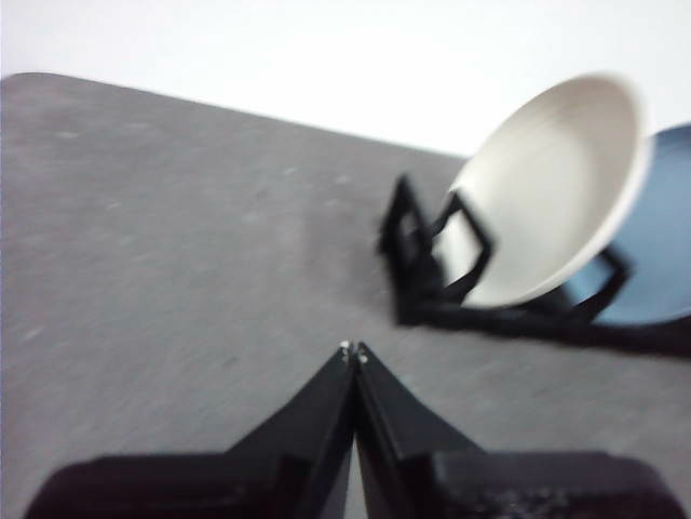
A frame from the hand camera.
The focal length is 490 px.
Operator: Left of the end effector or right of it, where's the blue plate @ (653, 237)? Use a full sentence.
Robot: To line up with the blue plate, the gripper must shift right.
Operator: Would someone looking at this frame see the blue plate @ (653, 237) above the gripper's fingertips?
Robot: Yes.
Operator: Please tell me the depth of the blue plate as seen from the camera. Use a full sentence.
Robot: The camera is separated from the blue plate by 17.1 in.
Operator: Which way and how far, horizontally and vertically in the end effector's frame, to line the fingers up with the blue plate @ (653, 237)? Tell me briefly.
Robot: You'd move 10.4 in to the right and 2.4 in down.
